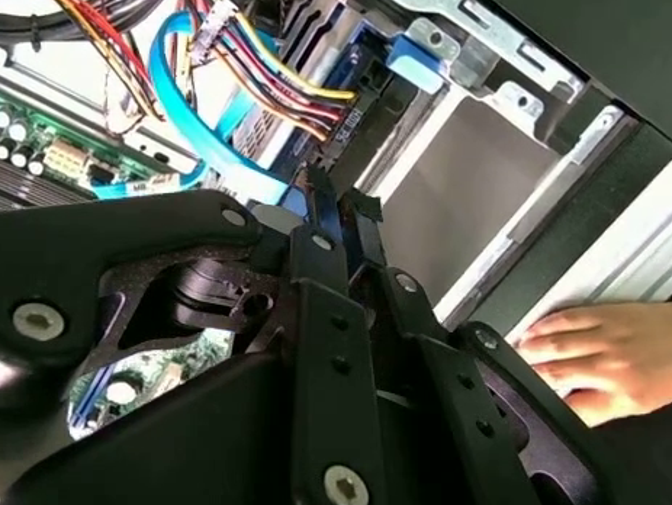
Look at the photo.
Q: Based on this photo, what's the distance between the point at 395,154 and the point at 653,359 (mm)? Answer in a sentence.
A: The distance from the point at 395,154 to the point at 653,359 is 345 mm.
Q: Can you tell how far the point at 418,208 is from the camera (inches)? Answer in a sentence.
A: Measured from the camera, the point at 418,208 is 11.8 in away.
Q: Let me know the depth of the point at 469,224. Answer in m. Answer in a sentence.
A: Looking through the camera, the point at 469,224 is about 0.250 m away.
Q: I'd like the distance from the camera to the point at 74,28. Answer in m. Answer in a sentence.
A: The estimated depth of the point at 74,28 from the camera is 0.242 m.
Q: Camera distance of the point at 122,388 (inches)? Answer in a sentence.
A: The point at 122,388 sits 15.7 in from the camera.
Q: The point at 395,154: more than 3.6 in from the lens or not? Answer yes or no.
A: Yes.
